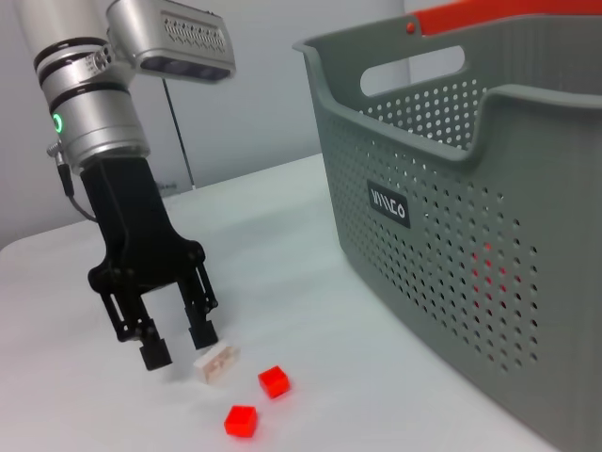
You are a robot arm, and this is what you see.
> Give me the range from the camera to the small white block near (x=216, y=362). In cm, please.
43.0 cm.
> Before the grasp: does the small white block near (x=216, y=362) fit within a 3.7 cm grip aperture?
Yep.
